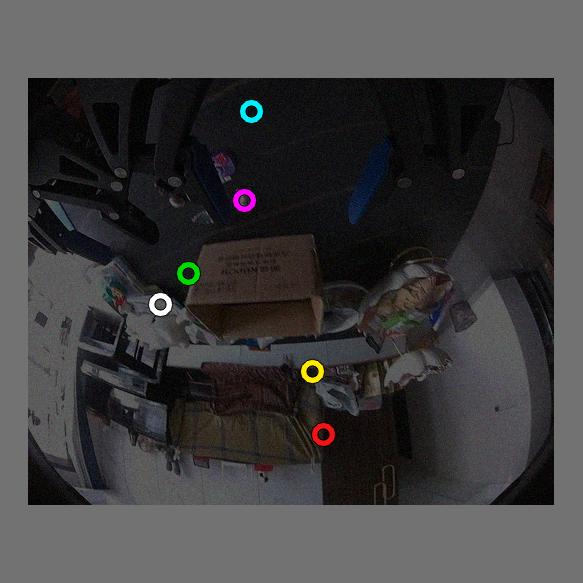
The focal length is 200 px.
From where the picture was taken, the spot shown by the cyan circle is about 21.8 centimeters away.
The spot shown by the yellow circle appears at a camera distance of 139.9 centimeters.
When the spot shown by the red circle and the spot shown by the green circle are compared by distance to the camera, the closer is the spot shown by the green circle.
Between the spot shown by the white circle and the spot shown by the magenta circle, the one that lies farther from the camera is the spot shown by the white circle.
